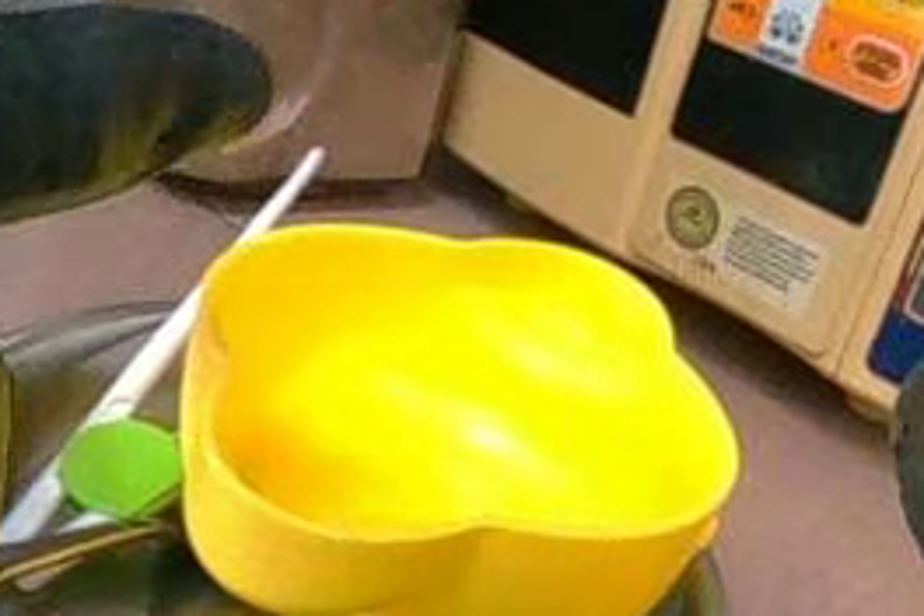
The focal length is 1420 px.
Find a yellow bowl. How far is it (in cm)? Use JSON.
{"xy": [460, 460], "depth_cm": 30.2}
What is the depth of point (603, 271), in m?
0.313
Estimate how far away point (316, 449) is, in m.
0.294
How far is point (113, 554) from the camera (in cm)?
27.6
